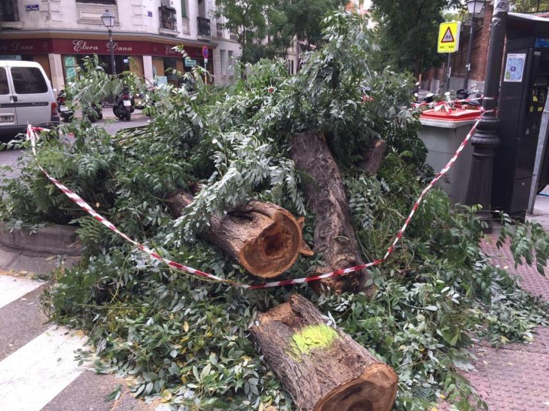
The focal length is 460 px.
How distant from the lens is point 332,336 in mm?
2855

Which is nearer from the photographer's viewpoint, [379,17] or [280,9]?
[379,17]

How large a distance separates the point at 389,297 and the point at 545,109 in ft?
14.1

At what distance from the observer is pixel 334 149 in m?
4.68

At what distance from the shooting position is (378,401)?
2562mm

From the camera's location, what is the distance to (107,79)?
4789 millimetres

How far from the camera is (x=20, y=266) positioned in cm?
486

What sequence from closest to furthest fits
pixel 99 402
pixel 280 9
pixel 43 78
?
pixel 99 402 < pixel 43 78 < pixel 280 9

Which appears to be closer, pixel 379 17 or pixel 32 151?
pixel 32 151

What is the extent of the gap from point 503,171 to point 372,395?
4.25m

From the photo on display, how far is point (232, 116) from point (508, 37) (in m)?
3.44

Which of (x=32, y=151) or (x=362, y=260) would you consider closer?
(x=362, y=260)

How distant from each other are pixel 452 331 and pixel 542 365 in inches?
24.9

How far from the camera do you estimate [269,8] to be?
3112cm

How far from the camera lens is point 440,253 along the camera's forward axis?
4.19m

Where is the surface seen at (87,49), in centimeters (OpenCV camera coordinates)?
(-1065, -886, 2622)

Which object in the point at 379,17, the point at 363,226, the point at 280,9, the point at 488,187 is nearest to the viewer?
the point at 363,226

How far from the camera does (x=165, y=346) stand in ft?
10.1

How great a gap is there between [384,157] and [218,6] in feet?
102

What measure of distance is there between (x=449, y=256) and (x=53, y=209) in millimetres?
4068

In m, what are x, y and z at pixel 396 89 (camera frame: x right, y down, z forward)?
(1.27, -1.21, 4.82)

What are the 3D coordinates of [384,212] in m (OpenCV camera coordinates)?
(1.01, 0.06, 4.23)

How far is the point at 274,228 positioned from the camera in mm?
3350
